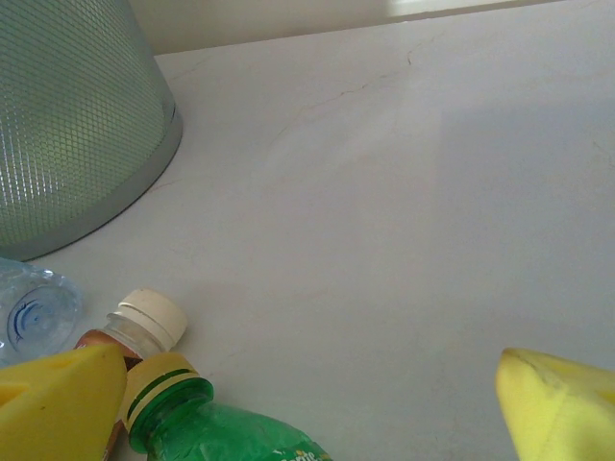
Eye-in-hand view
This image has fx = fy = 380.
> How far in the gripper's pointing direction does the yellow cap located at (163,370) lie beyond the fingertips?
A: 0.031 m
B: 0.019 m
A
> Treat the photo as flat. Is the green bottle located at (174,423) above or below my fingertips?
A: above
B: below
B
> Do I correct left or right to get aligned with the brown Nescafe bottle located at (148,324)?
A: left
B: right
A
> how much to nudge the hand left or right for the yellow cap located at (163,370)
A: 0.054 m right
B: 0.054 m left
B
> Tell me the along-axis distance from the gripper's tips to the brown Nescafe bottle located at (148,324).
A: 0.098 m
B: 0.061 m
B
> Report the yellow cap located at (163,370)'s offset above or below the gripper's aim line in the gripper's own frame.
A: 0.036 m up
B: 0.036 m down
B
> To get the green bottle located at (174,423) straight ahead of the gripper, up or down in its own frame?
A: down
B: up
A
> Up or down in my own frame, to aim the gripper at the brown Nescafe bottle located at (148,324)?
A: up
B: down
B
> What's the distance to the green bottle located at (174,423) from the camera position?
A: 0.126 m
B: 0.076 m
A
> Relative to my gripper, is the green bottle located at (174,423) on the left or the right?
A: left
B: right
A
